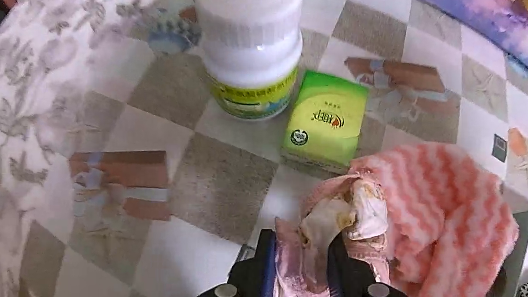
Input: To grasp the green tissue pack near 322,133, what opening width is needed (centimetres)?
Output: About 4.7 cm
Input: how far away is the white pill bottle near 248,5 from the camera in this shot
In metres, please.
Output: About 0.108 m
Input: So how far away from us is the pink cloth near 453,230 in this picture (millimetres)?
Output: About 170 mm
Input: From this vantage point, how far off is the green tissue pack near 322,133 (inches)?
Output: About 7.1 in
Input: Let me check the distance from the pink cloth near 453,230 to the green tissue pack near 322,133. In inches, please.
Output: About 4.4 in
